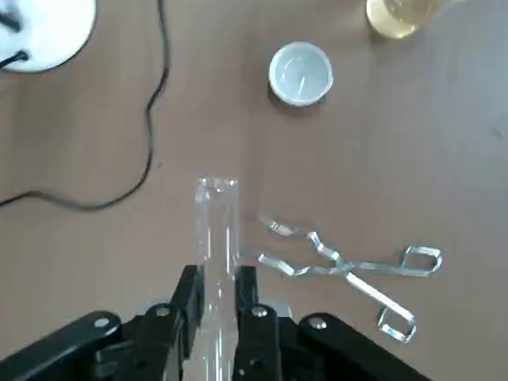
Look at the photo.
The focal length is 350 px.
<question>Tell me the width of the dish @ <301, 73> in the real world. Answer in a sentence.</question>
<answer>Side to side, the width of the dish @ <301, 73> is about 69 millimetres.</answer>
